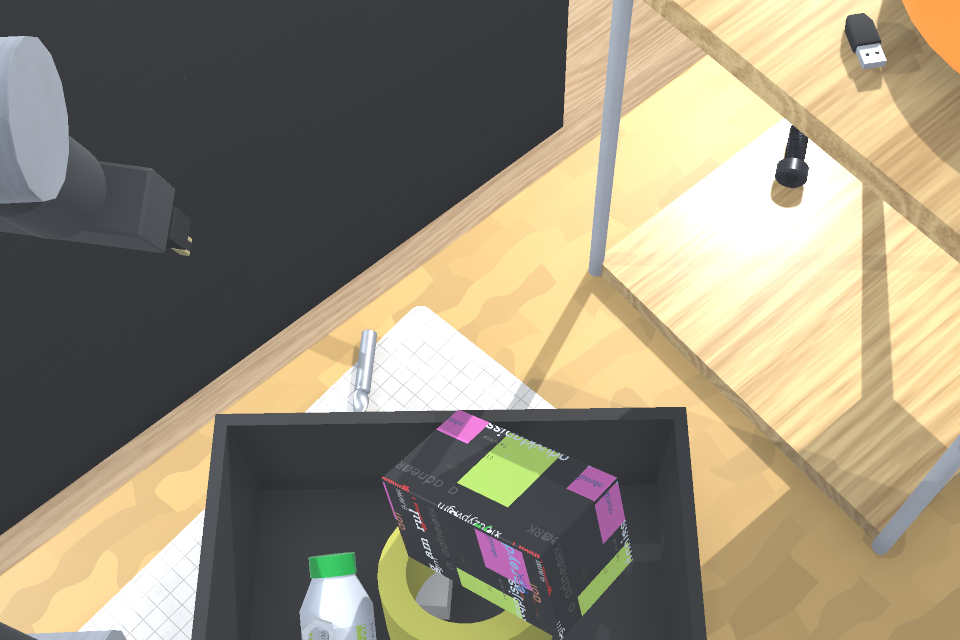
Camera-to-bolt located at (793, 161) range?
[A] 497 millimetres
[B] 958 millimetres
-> B
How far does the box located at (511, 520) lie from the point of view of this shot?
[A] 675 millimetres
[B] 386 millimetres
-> A
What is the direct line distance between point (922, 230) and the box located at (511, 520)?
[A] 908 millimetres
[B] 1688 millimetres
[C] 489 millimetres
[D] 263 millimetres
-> D
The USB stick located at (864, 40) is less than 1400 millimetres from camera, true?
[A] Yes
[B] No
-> A
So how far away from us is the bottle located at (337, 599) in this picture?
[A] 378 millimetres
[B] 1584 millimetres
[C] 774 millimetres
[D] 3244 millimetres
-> C
